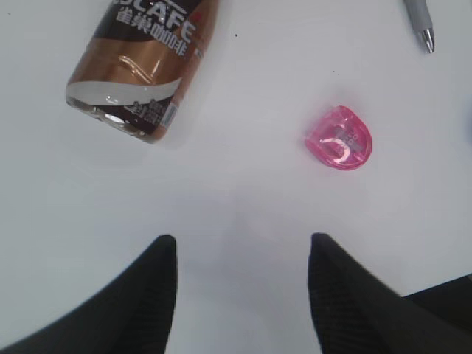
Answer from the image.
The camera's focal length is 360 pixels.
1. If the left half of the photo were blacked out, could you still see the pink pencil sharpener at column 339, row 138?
yes
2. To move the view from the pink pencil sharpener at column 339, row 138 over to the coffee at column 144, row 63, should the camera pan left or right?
left
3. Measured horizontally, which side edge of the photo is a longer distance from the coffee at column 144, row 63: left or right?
right
